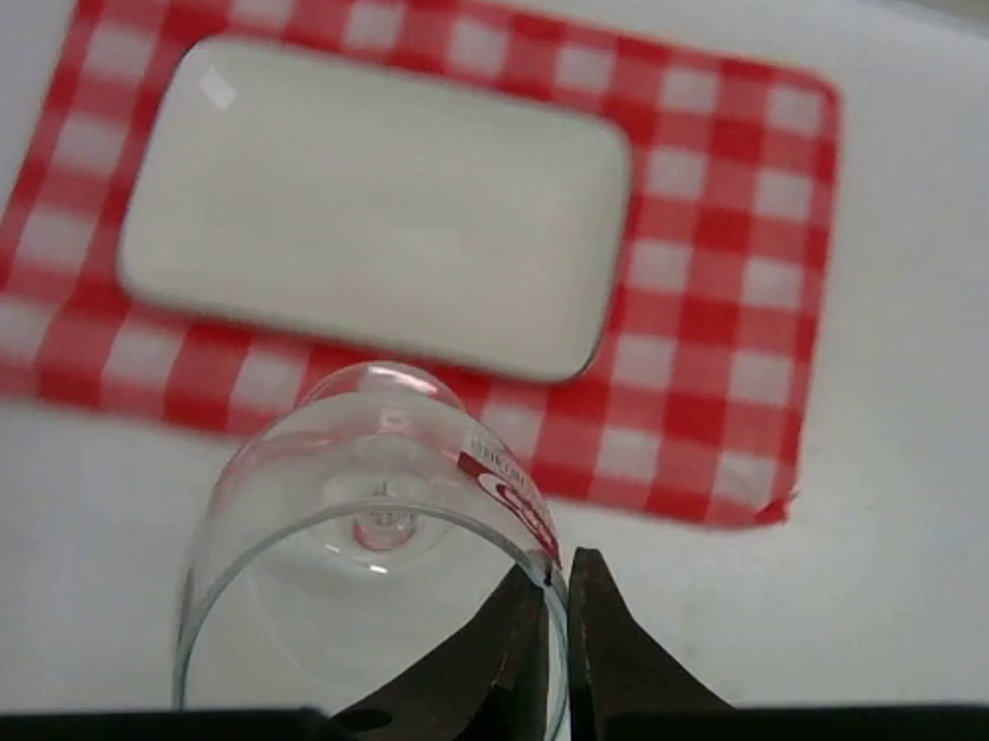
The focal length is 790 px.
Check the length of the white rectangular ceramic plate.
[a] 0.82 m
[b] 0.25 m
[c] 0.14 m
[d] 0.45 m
b
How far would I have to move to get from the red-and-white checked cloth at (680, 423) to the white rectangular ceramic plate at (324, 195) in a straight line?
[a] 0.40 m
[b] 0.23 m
b
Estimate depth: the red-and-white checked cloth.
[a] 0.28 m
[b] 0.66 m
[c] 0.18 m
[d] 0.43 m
d
